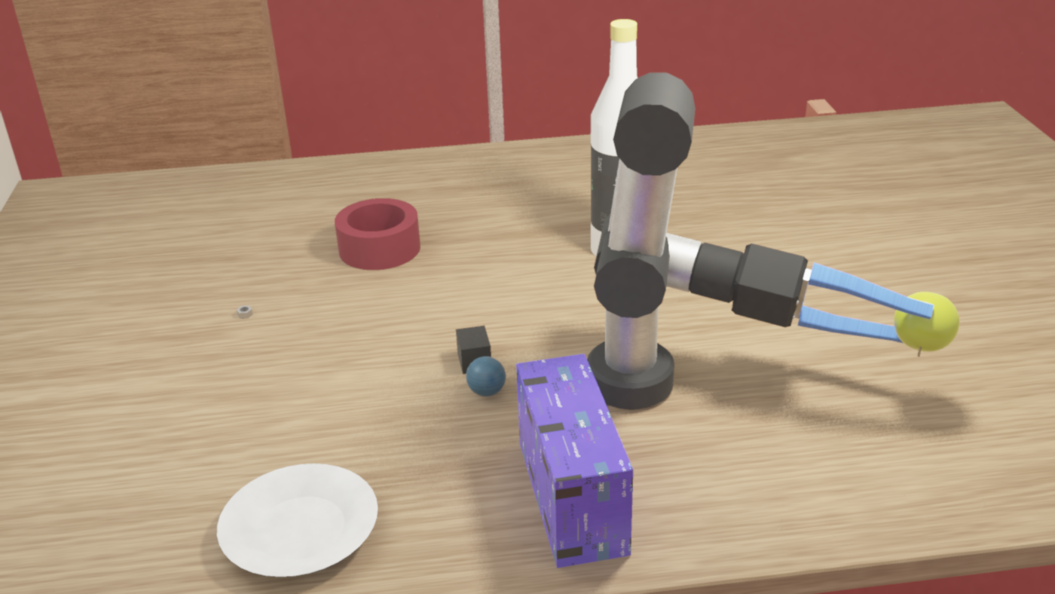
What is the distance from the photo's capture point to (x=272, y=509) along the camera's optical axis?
104.1 centimetres

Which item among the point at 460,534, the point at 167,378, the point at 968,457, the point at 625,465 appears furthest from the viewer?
the point at 167,378

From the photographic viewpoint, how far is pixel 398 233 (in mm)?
1396

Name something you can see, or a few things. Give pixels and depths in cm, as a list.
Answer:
- box (574, 460): 93.8 cm

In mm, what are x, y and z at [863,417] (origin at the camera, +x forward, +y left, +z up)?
(1135, -347, -124)

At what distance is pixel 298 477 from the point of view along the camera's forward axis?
1.064 m

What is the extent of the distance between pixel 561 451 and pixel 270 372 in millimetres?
429

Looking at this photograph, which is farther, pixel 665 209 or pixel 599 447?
pixel 665 209

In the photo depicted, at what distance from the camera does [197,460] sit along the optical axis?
110.9cm

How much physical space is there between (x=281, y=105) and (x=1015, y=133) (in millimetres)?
2032

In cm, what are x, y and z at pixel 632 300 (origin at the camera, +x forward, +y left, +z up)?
(108.8, -10.4, -0.3)

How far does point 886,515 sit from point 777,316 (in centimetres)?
22.8

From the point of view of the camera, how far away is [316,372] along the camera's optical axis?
123.0cm

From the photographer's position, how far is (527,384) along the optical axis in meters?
1.030

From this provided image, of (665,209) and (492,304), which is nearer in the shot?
(665,209)

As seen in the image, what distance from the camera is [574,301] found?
133.6 centimetres

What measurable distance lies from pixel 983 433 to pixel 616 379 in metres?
0.372

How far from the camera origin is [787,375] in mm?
1199
